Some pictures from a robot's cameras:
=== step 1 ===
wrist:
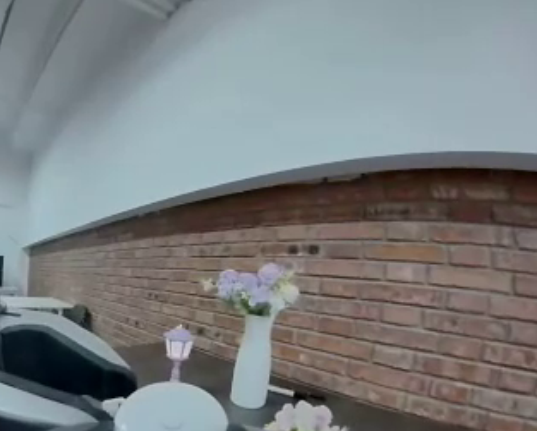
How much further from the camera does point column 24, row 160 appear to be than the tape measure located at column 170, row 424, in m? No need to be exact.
3.3 metres.
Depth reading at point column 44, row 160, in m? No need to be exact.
2.9 metres.
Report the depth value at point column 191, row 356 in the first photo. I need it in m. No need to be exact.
0.9 metres.
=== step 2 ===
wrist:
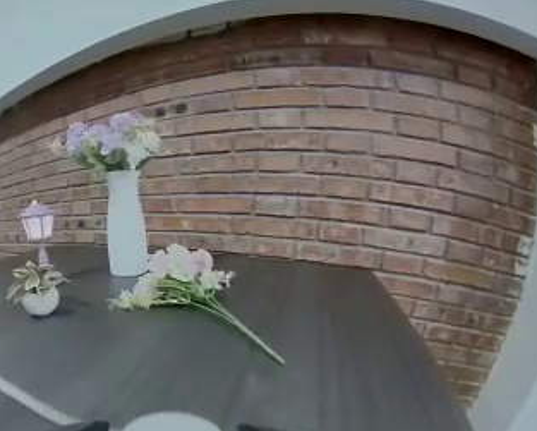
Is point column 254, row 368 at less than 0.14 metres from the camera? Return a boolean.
False
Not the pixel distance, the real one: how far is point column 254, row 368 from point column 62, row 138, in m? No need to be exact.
1.1 metres.
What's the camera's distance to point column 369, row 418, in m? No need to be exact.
0.2 metres.
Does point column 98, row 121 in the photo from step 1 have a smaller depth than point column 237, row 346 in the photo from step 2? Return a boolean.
False
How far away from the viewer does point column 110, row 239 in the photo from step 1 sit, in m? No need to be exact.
1.6 metres.
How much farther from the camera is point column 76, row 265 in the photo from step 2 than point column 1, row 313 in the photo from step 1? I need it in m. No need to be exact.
0.5 metres.
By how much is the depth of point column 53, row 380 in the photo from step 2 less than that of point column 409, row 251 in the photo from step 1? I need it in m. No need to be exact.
0.6 metres.
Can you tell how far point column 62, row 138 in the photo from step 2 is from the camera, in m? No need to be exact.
0.8 metres.
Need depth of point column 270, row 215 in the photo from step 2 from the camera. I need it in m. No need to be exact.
0.8 metres.
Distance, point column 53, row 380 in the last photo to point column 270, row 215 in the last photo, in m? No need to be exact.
0.7 metres.
